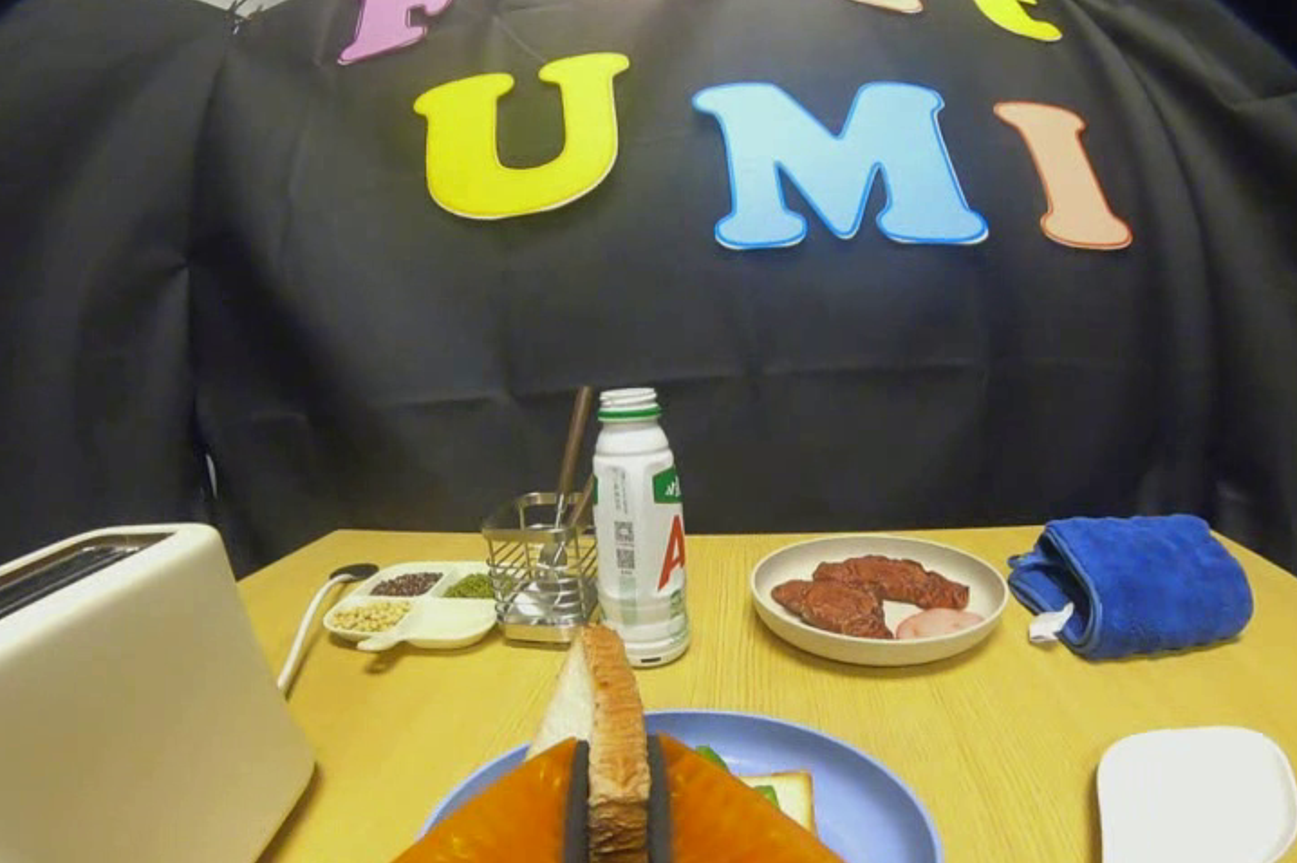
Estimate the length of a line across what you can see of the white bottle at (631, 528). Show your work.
Physical size ≈ 5.6 cm
Opposite edges: (596, 530), (682, 526)
Size in pixels = √((682 - 596)² + (530 - 526)²) = 86 px
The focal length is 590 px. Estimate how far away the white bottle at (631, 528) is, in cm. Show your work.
Distance = focal length · physical size / size in pixels = 590 · 5.6 / 86 = 38.4 cm
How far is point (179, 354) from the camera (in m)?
0.776
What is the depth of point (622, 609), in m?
0.392
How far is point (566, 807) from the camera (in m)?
0.104
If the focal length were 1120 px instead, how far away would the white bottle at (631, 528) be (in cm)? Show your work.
Distance = focal length · physical size / size in pixels = 1120 · 5.6 / 86 = 72.9 cm
